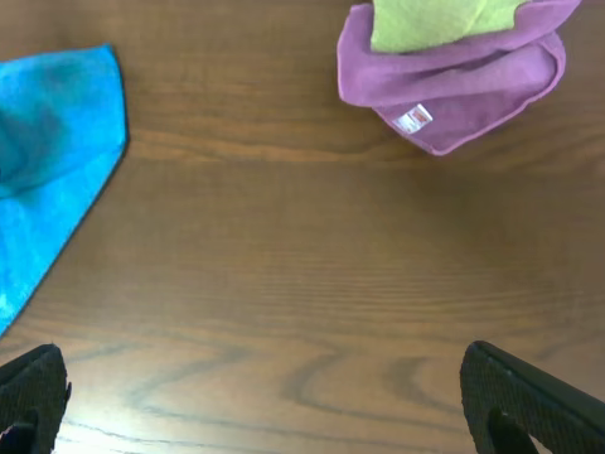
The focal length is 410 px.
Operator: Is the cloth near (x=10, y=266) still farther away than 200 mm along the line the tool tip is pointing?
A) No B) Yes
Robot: B) Yes
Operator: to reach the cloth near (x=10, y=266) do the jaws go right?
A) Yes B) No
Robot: B) No
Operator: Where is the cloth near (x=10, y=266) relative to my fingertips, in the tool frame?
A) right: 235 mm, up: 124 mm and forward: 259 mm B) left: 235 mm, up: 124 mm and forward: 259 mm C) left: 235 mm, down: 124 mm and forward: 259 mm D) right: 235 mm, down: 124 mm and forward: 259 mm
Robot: C) left: 235 mm, down: 124 mm and forward: 259 mm
